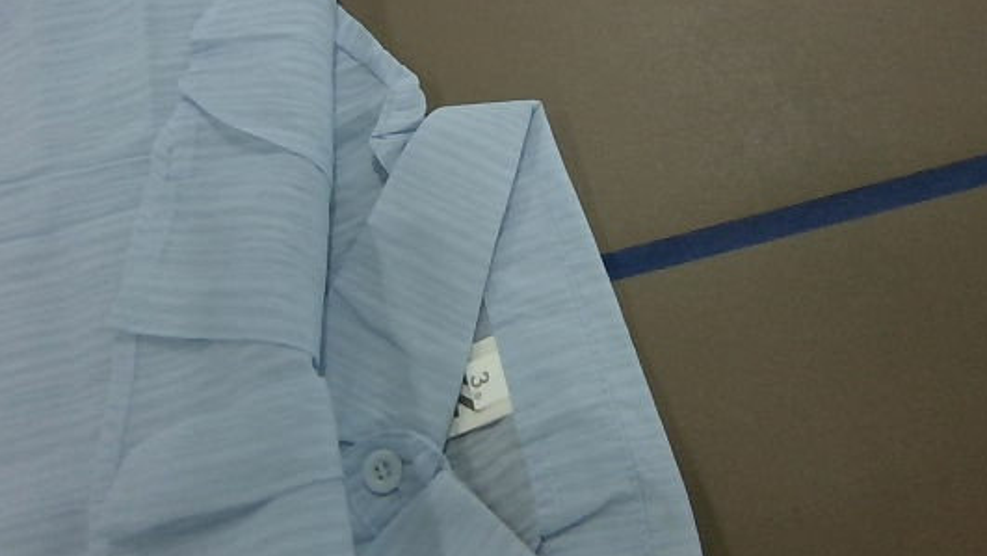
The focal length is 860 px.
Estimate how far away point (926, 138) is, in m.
0.284
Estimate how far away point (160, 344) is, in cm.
28.5
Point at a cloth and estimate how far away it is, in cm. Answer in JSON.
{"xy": [235, 261], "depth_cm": 29.6}
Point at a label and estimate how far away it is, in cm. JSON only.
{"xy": [482, 404], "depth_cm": 26.0}
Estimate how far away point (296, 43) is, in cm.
33.9
